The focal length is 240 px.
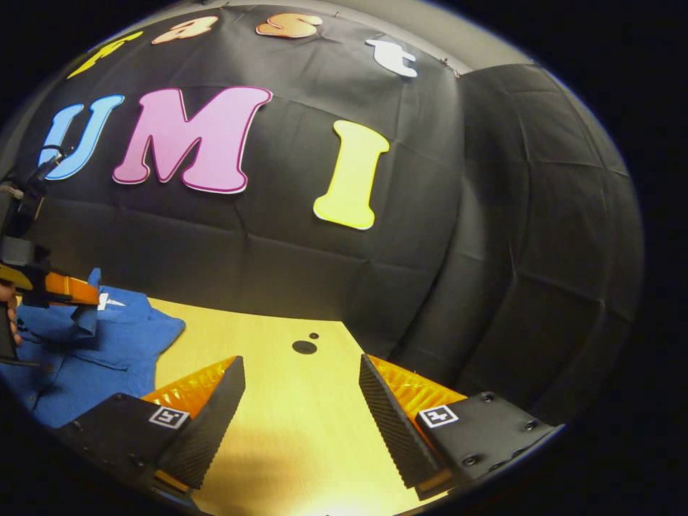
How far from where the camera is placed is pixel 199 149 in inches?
14.32

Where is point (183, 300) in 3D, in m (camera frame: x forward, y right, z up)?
(0.457, -0.395, -0.121)

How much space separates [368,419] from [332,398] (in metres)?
0.072

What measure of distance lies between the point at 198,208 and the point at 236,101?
0.300 metres

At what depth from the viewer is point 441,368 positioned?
608 millimetres

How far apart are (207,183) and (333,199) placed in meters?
0.288

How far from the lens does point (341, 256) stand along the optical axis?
571 millimetres

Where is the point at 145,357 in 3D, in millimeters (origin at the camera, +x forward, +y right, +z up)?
(216, -291, -176)

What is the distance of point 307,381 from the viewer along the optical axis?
1.078ft

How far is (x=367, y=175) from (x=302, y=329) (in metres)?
0.456

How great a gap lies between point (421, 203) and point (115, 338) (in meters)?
0.808

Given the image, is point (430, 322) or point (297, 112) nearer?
point (297, 112)

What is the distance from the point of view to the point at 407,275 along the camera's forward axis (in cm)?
67.5

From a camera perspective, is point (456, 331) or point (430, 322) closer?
point (456, 331)

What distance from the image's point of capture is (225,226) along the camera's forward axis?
1.454 feet

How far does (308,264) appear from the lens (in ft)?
1.791

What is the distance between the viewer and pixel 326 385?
0.330 metres

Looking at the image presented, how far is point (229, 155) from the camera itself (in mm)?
394

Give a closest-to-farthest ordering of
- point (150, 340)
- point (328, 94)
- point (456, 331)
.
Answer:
point (150, 340)
point (328, 94)
point (456, 331)

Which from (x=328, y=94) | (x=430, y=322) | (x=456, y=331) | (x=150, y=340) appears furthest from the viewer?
(x=430, y=322)

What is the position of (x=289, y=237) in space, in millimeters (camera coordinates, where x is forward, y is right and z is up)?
(506, -123, 53)

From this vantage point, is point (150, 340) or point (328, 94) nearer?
point (150, 340)

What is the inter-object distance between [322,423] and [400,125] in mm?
789
